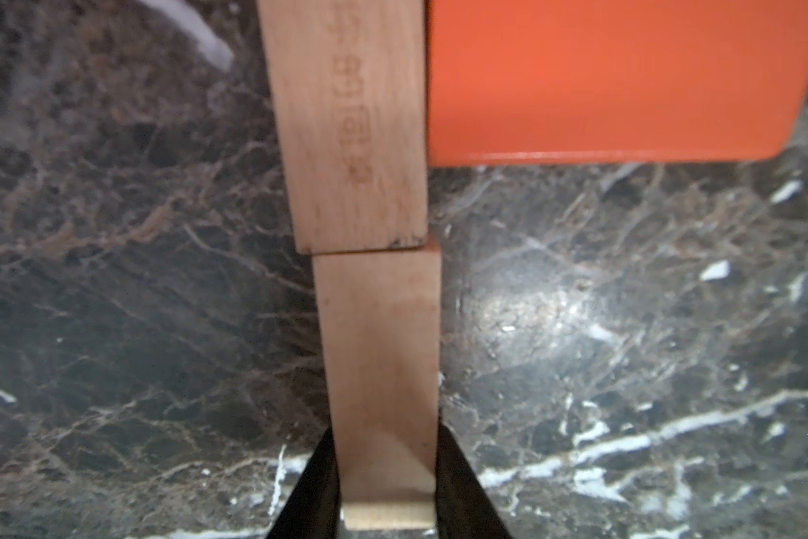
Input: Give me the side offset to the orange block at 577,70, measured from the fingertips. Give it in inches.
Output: right: 1.2 in
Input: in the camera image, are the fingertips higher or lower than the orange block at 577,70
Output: lower
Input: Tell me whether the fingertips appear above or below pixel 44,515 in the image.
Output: above
